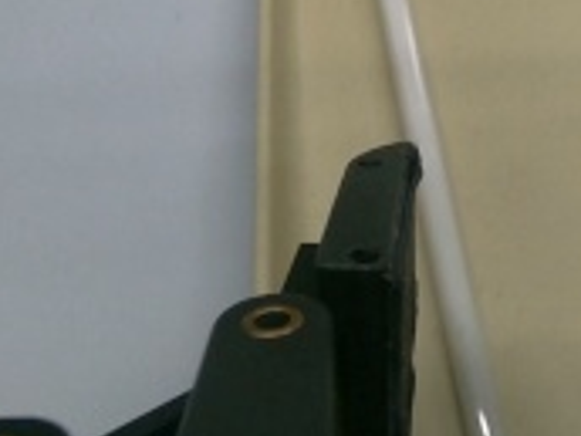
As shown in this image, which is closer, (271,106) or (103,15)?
(271,106)

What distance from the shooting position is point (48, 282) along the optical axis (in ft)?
0.496

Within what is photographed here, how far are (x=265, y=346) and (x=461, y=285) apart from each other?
0.078 metres

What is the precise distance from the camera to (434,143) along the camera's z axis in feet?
0.513

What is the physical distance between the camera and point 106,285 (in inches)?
5.90

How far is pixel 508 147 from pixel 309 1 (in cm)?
6.3

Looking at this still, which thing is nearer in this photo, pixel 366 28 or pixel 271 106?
pixel 271 106

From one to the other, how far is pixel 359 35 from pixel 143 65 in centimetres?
5.1

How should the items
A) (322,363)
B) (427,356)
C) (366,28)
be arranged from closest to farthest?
(322,363)
(427,356)
(366,28)

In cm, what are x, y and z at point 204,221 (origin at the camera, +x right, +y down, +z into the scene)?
(-1.6, 0.0, 15.5)

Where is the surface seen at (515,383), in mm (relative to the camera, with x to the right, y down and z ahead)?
(41, 30, 130)

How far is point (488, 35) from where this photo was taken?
17.3cm

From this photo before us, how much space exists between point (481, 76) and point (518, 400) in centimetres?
7.7

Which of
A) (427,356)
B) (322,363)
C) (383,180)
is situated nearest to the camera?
(322,363)

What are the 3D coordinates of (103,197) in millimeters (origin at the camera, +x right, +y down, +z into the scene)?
(-37, -5, 160)

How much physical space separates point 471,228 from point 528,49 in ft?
0.176

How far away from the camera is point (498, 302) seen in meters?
0.138

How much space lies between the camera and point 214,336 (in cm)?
7.2

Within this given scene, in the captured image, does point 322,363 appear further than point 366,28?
No

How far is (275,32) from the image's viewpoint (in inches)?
6.61

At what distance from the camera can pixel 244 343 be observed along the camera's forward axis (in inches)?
2.77

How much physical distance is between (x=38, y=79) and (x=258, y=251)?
0.076 m

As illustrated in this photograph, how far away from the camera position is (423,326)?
13.7 cm
